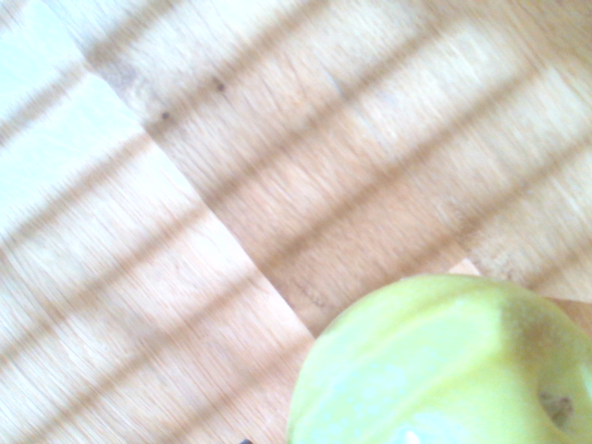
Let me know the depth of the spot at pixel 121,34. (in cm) 15.5
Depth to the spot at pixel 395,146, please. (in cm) 15.9
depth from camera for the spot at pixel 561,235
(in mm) 162
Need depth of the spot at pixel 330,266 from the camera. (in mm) 164
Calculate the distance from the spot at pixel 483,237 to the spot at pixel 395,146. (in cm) 3.7
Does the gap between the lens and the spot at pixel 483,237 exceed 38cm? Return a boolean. False
